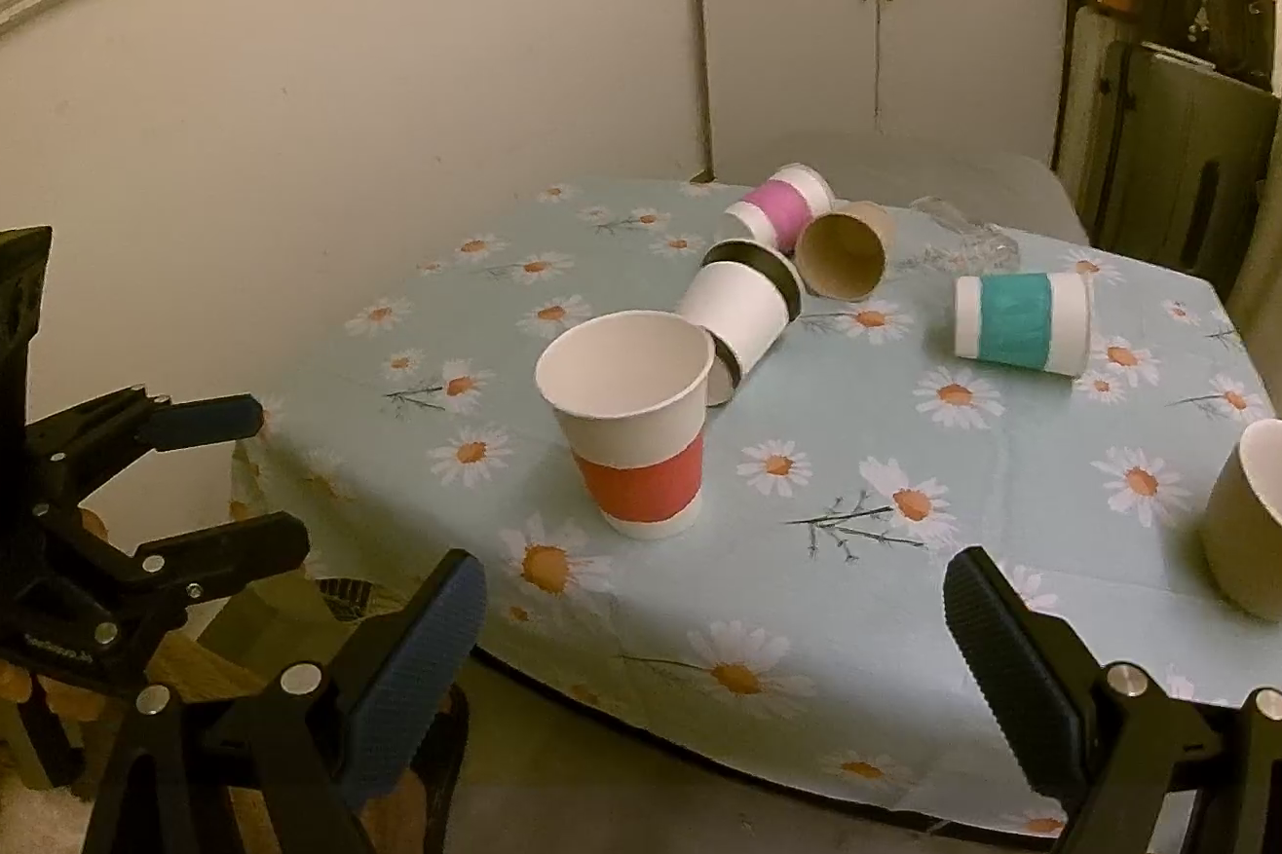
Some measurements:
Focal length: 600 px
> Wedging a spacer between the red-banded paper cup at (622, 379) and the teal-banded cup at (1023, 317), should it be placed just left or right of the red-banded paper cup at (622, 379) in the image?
right
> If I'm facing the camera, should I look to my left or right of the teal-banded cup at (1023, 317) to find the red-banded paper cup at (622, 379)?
right
